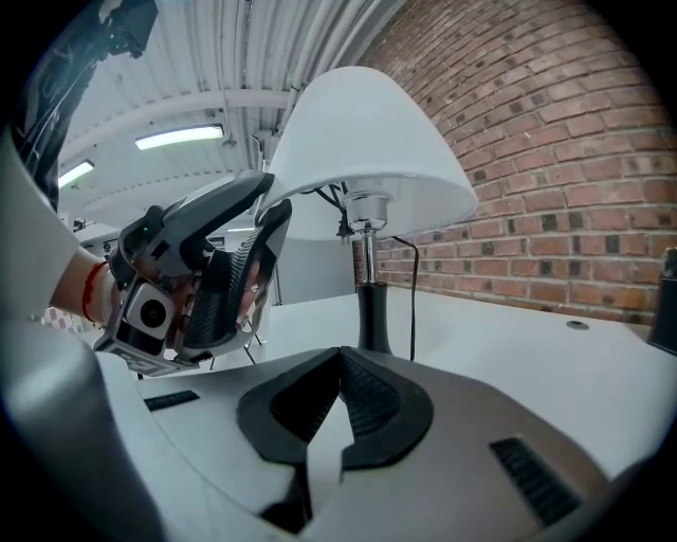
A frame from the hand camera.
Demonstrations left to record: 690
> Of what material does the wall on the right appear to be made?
The wall on the right appears to be made of reddish bricks.
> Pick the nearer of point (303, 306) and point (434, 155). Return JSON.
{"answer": "point (434, 155)"}
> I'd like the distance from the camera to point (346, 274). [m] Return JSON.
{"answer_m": 1.034}
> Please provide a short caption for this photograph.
Hand-held gripper at a lampshade
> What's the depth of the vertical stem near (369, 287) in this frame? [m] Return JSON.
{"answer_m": 0.164}
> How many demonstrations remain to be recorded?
690 demonstrations
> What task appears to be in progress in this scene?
Handling a table lamp
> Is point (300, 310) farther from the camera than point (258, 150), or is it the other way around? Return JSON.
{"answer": "point (258, 150)"}
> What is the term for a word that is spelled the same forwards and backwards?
Such a word is called a palindrome.
